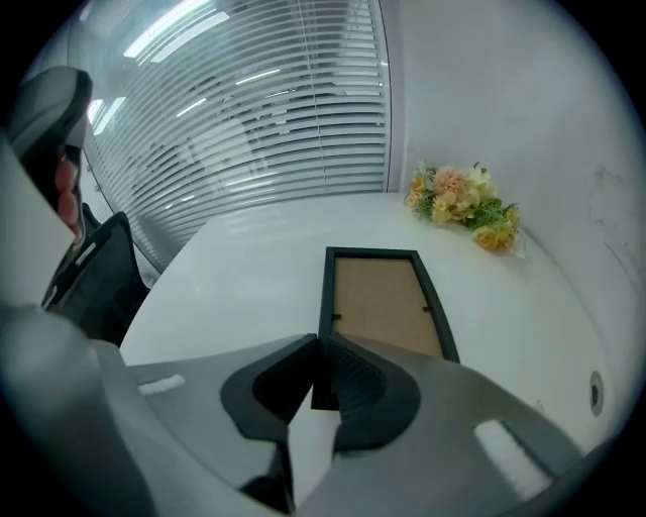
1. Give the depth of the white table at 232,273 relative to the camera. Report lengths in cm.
The depth is 20.9 centimeters.
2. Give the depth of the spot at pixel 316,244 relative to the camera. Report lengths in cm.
The depth is 22.8 centimeters.
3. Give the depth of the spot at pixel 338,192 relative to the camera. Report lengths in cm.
The depth is 38.4 centimeters.
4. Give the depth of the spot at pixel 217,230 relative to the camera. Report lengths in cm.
The depth is 32.3 centimeters.
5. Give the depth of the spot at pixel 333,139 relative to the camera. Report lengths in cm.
The depth is 29.9 centimeters.
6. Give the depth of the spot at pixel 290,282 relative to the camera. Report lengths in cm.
The depth is 18.3 centimeters.
